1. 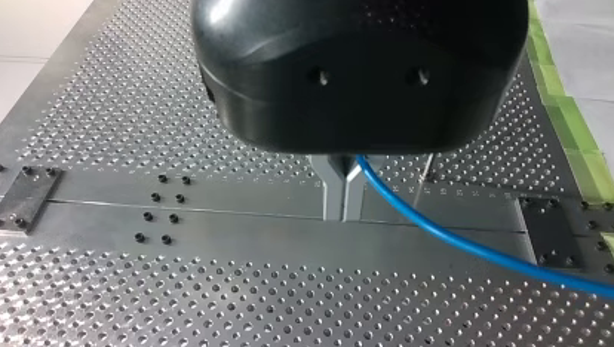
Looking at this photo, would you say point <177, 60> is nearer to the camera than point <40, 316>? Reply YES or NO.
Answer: NO.
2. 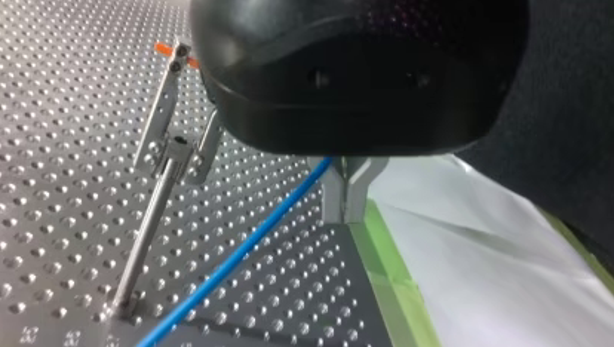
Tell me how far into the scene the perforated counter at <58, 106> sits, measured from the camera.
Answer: 0.386 m.
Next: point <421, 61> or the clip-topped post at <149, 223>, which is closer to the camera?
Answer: Point <421, 61>.
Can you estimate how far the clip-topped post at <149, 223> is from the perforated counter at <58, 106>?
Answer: 0.223 m.
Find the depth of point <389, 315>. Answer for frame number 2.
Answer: 0.360 m.
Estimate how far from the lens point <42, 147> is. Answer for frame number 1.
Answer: 0.609 m.
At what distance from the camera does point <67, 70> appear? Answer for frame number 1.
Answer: 0.724 m.
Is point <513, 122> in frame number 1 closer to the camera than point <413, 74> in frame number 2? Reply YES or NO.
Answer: NO.
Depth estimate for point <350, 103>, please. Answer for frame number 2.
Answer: 0.083 m.
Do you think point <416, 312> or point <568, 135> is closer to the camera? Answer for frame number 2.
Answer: Point <416, 312>.
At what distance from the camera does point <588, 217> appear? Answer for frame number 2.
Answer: 0.712 m.
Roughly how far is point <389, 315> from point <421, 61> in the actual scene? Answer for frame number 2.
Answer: 0.316 m.
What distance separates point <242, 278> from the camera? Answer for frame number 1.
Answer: 0.484 m.
